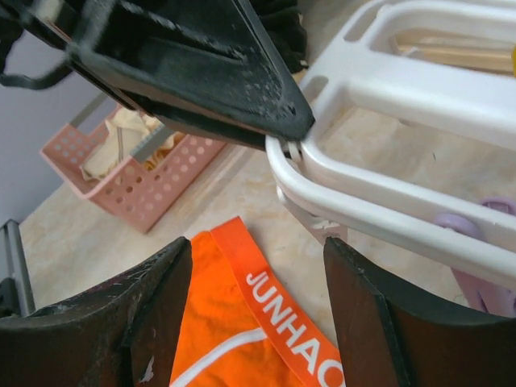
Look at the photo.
Which way should the wrist camera pan, right or left, to bring the pink basket at pixel column 135, row 193 to the middle of the image?
[a] left
[b] right
Answer: [a] left
Should a centred tool travel towards or away from the left side of the frame to grab the pink basket at pixel column 135, row 193?
[a] away from
[b] towards
Answer: [b] towards
